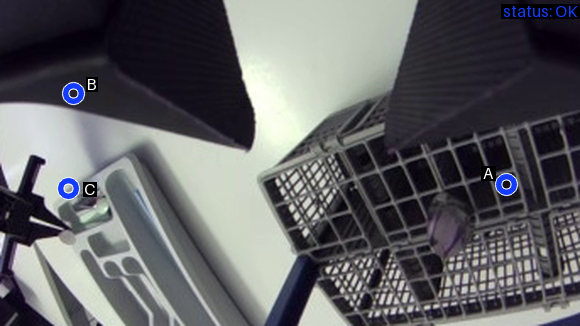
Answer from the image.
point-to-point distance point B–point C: 63.6 cm
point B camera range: 5.6 cm
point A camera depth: 18.5 cm
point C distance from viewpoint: 58.7 cm
